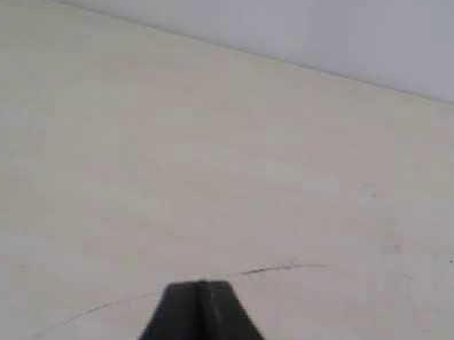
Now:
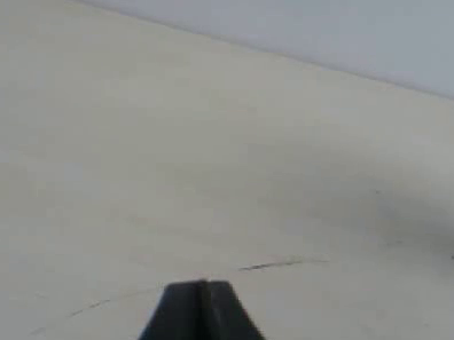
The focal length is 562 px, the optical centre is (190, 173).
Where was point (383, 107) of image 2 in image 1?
[382, 111]
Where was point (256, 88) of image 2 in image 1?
[255, 93]
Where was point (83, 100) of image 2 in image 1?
[83, 105]
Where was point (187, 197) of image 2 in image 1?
[187, 201]
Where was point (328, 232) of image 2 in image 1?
[327, 237]
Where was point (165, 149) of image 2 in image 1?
[165, 154]
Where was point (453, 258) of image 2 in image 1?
[452, 262]
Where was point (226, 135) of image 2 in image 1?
[225, 140]
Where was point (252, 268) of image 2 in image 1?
[252, 272]
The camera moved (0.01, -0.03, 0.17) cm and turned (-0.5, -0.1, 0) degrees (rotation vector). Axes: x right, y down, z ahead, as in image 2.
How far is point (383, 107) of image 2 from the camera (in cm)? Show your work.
In image 1: (382, 111)
Lens distortion: small
Corrected for the turn = (382, 111) rotated by (0.5, 0.1, 0) degrees = (383, 106)
Disparity in y = 106 - 107 = -1 px, too small to triangulate
Estimated depth: about 59.5 cm
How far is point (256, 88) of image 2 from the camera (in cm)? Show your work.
In image 1: (255, 93)
Lens distortion: small
Corrected for the turn = (255, 93) rotated by (0.5, 0.1, 0) degrees = (256, 88)
Disparity in x = 256 - 256 = 0 px, too small to triangulate
Estimated depth: about 57.6 cm
